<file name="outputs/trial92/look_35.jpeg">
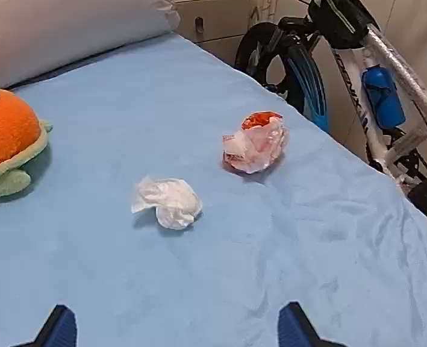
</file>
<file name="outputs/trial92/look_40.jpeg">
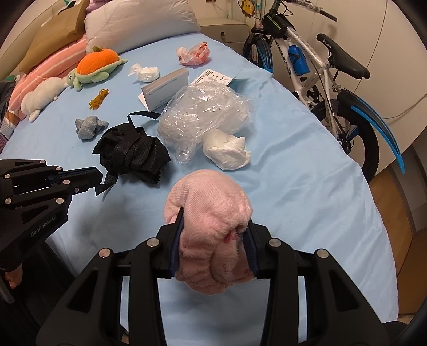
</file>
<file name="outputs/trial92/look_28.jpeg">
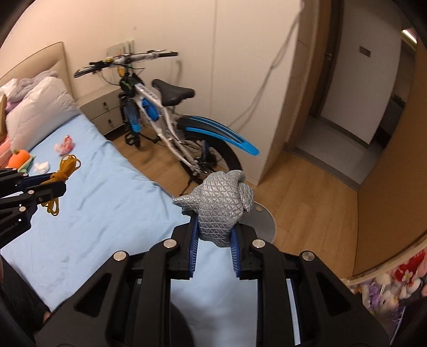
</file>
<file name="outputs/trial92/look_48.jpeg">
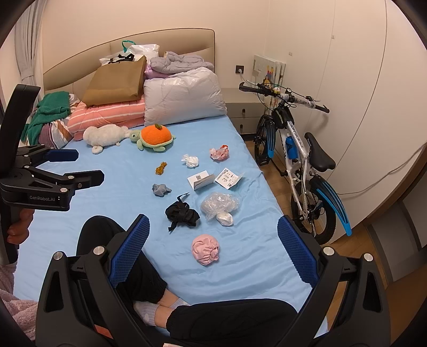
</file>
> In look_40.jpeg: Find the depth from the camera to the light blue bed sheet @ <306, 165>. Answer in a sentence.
The light blue bed sheet @ <306, 165> is at a depth of 22.0 centimeters.
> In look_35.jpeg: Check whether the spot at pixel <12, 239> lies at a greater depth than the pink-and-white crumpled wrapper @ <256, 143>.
nope
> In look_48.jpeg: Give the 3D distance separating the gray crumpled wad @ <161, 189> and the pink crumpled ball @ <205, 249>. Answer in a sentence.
The distance of the gray crumpled wad @ <161, 189> from the pink crumpled ball @ <205, 249> is about 29.3 centimeters.
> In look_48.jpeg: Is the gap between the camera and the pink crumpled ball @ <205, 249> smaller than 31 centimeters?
nope
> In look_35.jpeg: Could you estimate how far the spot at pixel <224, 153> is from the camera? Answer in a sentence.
The spot at pixel <224, 153> appears at a camera distance of 45.1 centimeters.
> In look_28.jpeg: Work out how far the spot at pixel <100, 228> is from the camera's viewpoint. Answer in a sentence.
The depth of the spot at pixel <100, 228> is 28.4 centimeters.
